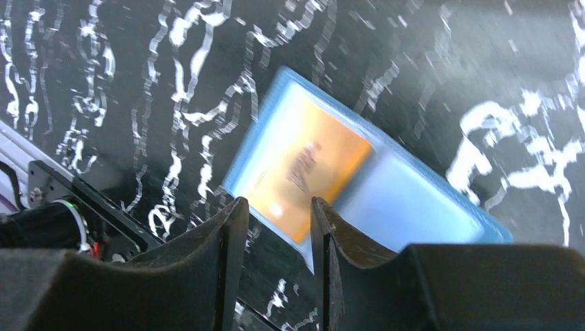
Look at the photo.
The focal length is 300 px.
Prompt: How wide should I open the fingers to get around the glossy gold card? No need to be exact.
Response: ~5 centimetres.

